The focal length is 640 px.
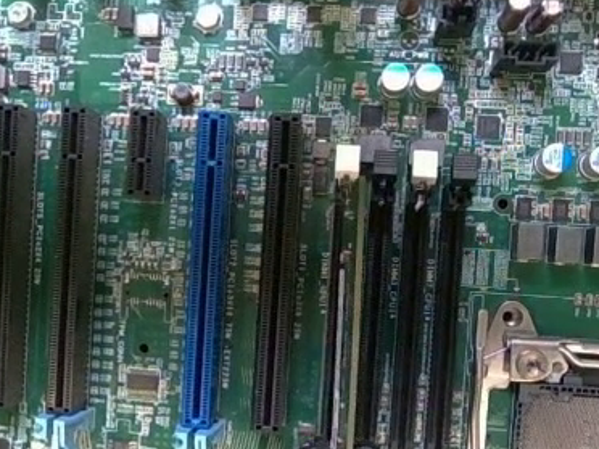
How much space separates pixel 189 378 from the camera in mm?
177

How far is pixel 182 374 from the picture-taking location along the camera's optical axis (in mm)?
184

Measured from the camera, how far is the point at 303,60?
0.629 ft

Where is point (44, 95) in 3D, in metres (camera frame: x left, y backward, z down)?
(0.078, -0.196, -0.039)

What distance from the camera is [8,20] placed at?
197mm

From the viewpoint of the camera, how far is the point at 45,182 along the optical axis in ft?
0.63

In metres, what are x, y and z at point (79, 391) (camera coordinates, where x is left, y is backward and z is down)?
(0.065, -0.182, 0.050)

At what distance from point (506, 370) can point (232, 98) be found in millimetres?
112

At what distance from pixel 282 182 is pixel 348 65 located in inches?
1.59

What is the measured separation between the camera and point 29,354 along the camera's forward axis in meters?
0.19

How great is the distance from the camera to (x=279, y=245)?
0.18 meters

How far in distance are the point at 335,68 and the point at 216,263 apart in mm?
67

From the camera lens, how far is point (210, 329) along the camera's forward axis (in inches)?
6.99

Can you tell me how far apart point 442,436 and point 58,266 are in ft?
0.40
